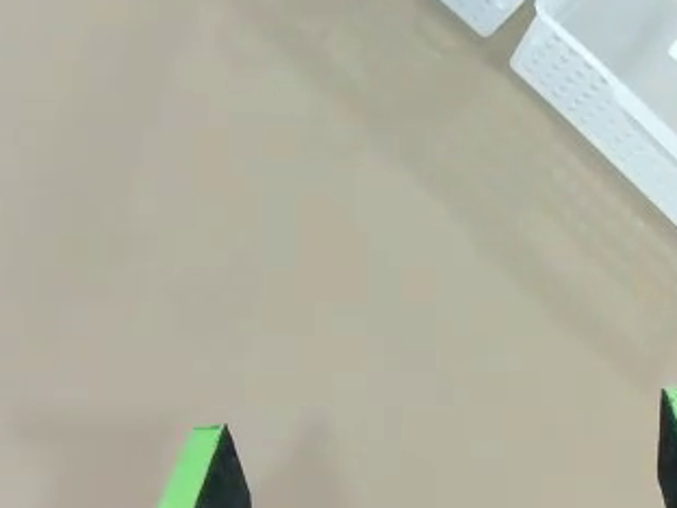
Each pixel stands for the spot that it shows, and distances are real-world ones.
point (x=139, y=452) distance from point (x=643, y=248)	12.8 in
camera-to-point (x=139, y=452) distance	15.6 in
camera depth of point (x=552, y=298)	17.9 in
